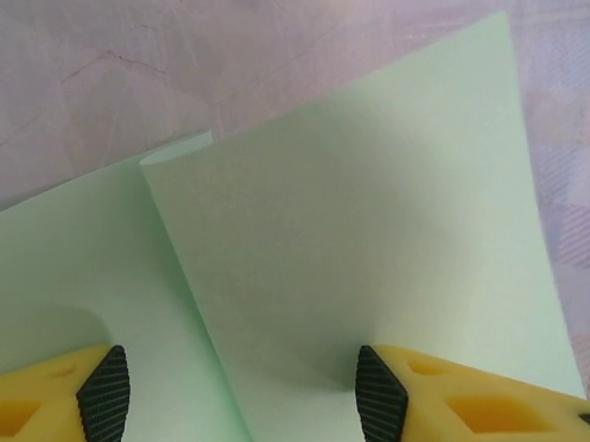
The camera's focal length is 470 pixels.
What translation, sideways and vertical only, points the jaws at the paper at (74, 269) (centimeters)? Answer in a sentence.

Shift it 3.2 cm left and 2.1 cm up.

